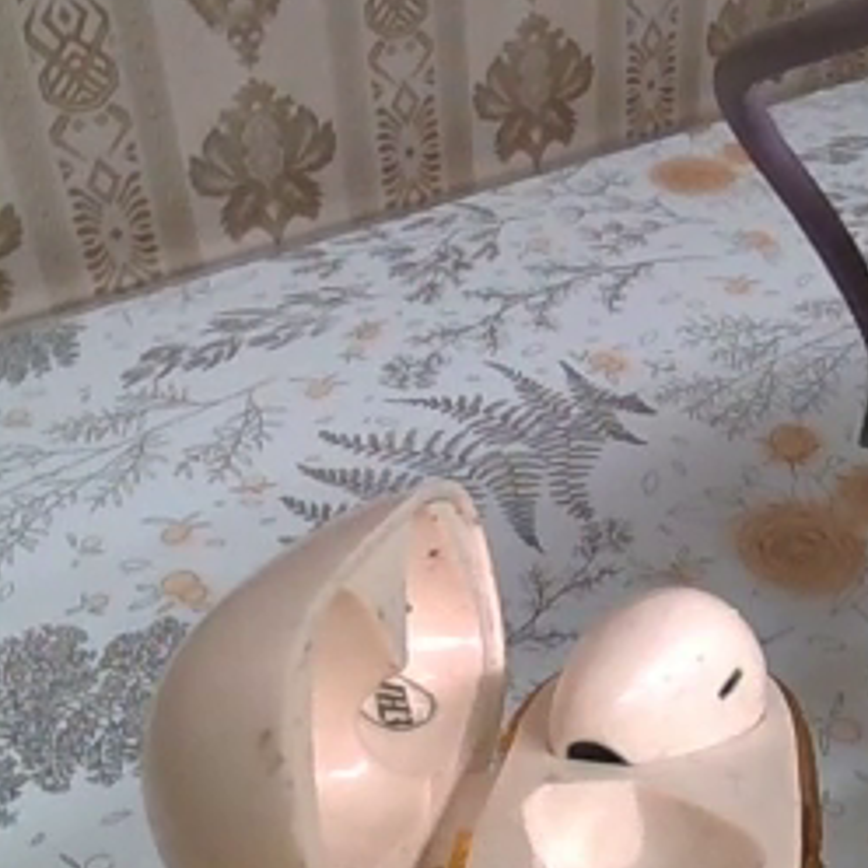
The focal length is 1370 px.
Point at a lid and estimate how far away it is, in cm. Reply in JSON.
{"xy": [348, 729], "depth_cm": 8.9}
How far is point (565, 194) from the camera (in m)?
0.62
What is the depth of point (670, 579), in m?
0.43
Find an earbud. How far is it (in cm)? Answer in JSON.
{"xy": [666, 677], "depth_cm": 9.3}
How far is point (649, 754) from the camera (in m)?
0.09
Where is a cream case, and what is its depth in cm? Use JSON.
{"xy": [621, 834], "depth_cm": 8.4}
